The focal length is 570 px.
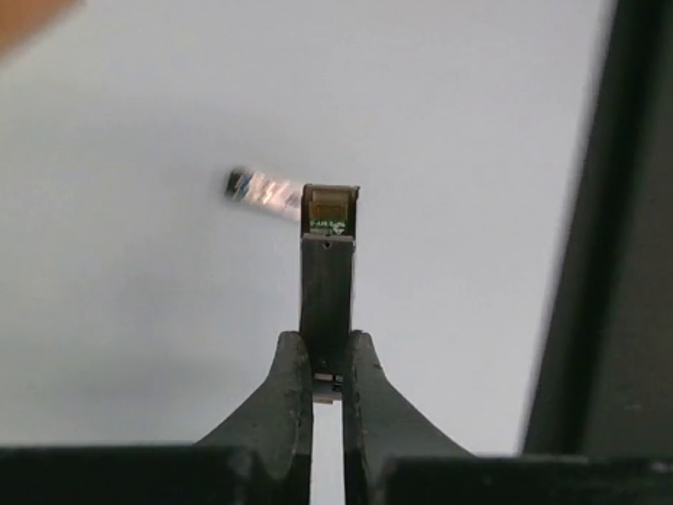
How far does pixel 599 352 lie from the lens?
0.29 metres

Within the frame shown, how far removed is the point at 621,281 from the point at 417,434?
242 mm

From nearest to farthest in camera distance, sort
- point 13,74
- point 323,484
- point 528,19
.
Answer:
point 323,484 < point 13,74 < point 528,19

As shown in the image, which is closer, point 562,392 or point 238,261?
point 238,261

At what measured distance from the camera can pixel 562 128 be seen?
0.28 meters

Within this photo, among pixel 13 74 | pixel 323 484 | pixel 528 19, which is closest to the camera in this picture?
pixel 323 484

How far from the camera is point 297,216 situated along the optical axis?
0.863 ft

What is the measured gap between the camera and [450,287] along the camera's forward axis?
0.28m

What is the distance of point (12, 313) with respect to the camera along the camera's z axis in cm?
25.2

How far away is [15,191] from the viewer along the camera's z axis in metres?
0.25

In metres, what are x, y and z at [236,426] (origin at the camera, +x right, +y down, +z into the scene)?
(-0.016, 0.027, 0.087)

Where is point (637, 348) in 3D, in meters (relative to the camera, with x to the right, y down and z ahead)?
(0.155, 0.049, 0.287)

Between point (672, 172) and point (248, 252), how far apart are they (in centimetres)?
21.4

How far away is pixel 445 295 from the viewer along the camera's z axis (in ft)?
0.91

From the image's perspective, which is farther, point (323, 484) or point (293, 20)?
point (293, 20)

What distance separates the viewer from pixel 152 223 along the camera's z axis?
0.26 metres

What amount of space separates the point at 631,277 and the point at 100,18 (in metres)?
0.28

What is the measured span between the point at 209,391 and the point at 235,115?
0.13 metres

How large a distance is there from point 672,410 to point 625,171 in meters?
0.13

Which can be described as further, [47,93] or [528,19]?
[528,19]

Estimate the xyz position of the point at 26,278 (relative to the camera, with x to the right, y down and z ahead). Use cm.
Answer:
(-13.9, 1.2, 25.2)

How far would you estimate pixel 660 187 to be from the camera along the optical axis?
283mm

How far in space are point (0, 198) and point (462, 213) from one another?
0.690 feet
